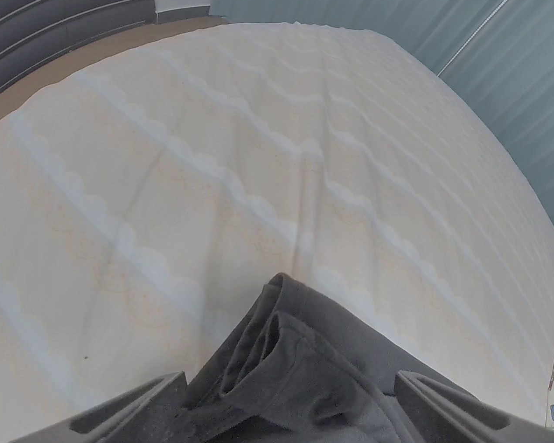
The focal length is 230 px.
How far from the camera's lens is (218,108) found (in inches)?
7.93

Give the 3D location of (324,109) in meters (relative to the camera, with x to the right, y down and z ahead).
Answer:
(0.050, -0.124, 0.239)

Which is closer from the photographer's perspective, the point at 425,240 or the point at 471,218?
the point at 425,240

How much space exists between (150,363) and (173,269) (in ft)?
0.169

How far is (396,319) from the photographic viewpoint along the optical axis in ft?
0.473

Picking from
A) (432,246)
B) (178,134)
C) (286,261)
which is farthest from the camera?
(432,246)

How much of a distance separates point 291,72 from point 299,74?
1.0cm

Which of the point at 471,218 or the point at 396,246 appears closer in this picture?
the point at 396,246

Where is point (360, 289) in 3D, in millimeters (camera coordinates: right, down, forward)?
(58, 46, 146)

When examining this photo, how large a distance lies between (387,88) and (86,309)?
0.513m

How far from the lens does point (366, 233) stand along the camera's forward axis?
172 mm

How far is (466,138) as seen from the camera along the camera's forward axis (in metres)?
0.452

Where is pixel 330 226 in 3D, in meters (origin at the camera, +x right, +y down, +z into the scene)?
(0.039, 0.003, 0.165)

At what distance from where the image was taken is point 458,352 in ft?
0.480

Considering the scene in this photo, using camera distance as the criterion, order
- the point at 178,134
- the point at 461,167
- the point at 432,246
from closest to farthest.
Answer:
the point at 178,134 → the point at 432,246 → the point at 461,167

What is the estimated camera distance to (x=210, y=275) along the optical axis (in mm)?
124

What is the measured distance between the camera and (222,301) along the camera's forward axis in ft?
0.388

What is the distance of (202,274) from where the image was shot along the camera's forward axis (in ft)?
0.401

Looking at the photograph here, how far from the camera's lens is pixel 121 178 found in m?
0.138

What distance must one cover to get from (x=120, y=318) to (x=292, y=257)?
0.347 feet

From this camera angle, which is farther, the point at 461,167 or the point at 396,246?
the point at 461,167

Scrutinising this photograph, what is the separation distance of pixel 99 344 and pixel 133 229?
0.067 meters

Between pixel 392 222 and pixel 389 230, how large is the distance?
12 millimetres
